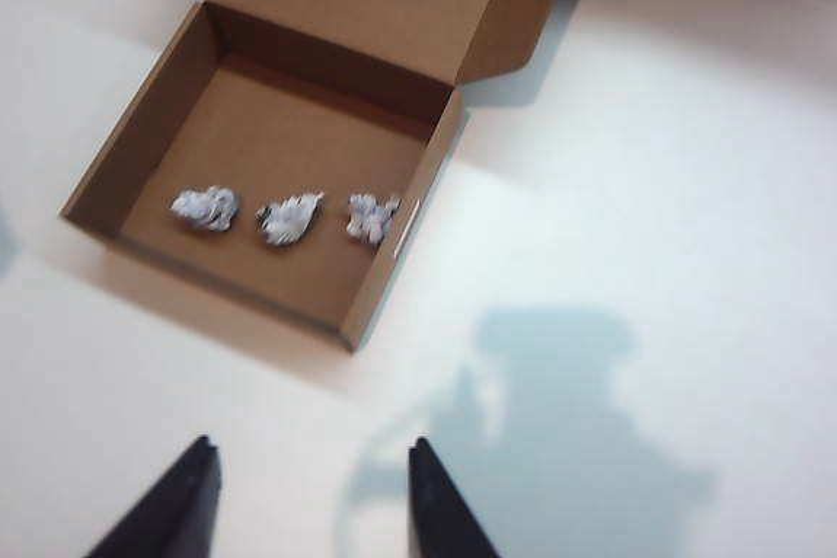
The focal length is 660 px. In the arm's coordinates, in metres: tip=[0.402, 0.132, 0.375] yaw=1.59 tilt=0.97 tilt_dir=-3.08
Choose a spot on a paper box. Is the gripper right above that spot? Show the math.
Paper box: pixel (386, 257)
Spot straight below the gripper: (399, 492)
Error right in the picture ≈ -0.007 m
Error up in the picture ≈ 0.128 m
Picture right, in the arm's axes = (cos(yaw), sin(yaw)) = (cos(1.59), sin(1.59)) = (-0.019, 1.000)
Picture up, in the arm's axes = (-sin(yaw), cos(yaw)) = (-1.000, -0.019)
Move = error right * picture right + error up * picture up = -0.007 * (-0.019, 1.000) + 0.128 * (-1.000, -0.019) = (-0.128, -0.009) m
Target = tip + move = (0.402, 0.132) + (-0.128, -0.009) = (0.274, 0.123) m
Length of the move = sqrt((-0.128)^2 + (-0.009)^2) = 0.128 m
Lined up (within 0.02 m)? 0.128 >= 0.02, so no
